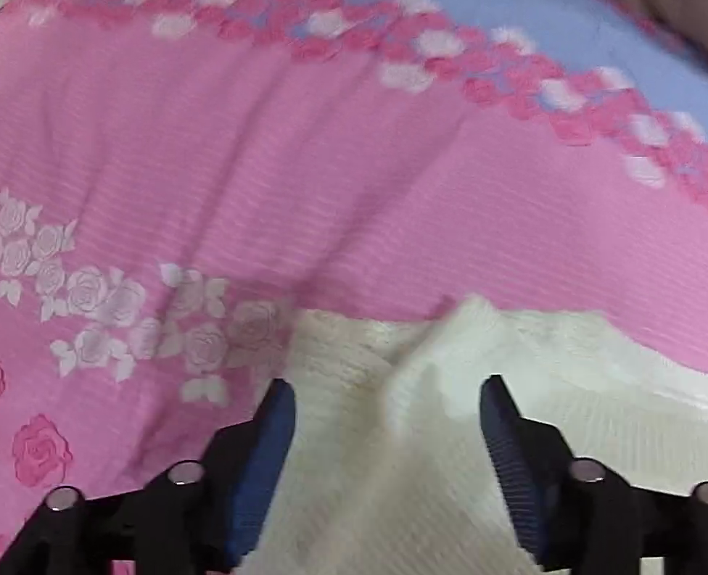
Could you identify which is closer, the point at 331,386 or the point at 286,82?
the point at 331,386

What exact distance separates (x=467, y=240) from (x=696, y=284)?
0.170 m

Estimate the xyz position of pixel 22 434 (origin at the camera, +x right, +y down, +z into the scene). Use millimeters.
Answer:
(-156, 70, 158)

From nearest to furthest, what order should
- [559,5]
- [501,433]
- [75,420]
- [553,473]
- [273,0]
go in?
[553,473]
[501,433]
[75,420]
[273,0]
[559,5]

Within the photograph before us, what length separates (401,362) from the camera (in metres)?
0.181

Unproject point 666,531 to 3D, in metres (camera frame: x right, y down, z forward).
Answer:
(0.058, 0.047, 0.060)

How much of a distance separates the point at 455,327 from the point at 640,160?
0.725 feet

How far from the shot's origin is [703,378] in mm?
200

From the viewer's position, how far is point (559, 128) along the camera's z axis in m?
0.277

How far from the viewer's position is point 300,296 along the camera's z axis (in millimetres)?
201

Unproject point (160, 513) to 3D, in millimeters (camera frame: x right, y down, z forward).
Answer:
(-35, 40, 67)

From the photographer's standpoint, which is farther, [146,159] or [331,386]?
[146,159]

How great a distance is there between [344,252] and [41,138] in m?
0.216

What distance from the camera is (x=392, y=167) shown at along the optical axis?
9.46 inches

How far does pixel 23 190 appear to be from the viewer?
210 mm

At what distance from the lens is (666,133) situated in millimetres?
300

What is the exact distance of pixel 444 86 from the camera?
0.279 metres

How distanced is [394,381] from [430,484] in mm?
45

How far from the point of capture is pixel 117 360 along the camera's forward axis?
0.180 meters

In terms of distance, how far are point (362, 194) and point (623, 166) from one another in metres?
0.197

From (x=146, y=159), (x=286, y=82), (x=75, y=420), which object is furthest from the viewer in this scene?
(x=286, y=82)

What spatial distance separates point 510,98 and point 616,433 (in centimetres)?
23.0
